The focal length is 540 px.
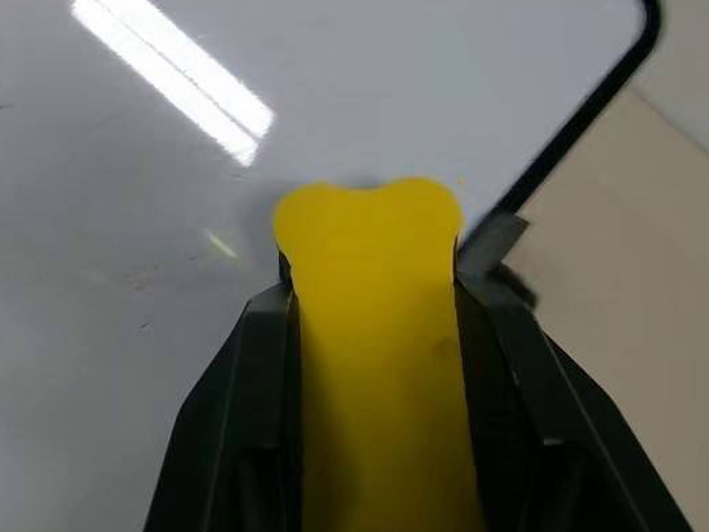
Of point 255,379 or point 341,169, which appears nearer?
point 255,379

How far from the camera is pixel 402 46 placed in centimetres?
11.7

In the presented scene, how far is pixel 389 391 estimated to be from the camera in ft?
0.278

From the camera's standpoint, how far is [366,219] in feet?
0.312

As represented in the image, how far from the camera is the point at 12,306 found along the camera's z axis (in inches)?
4.02

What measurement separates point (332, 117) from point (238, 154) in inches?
0.87

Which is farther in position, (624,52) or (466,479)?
(624,52)

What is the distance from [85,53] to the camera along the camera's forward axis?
4.31 inches

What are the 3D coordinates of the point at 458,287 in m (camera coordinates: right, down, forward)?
(0.017, 0.004, 0.090)

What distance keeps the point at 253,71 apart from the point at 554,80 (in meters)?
0.066

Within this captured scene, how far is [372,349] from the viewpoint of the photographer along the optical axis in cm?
8.7

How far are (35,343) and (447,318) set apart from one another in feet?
0.262

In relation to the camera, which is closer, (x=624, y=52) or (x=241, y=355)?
(x=241, y=355)

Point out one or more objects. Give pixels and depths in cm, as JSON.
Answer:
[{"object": "yellow block eraser", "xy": [375, 370], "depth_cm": 8.6}]

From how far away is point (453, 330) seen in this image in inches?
3.51

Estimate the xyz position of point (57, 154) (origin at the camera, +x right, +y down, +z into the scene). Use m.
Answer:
(-0.063, -0.023, 0.107)

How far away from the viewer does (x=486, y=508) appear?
7.6 centimetres
